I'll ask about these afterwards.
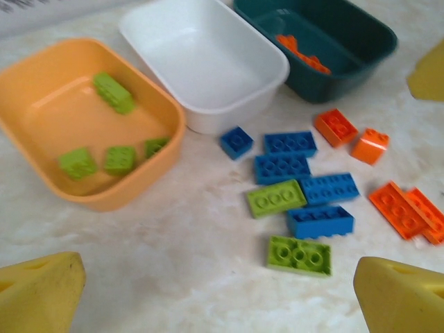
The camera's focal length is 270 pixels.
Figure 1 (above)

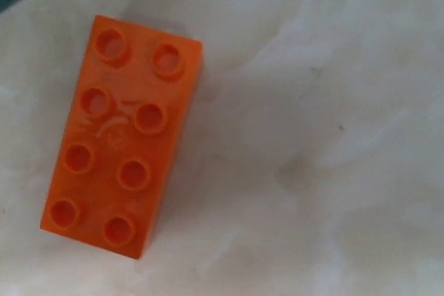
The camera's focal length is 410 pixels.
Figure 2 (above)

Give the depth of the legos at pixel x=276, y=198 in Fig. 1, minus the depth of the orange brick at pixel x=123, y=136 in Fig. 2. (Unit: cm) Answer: 21.3 cm
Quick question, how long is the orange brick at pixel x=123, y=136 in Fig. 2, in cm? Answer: roughly 6.1 cm
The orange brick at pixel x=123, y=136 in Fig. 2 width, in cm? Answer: roughly 3.1 cm
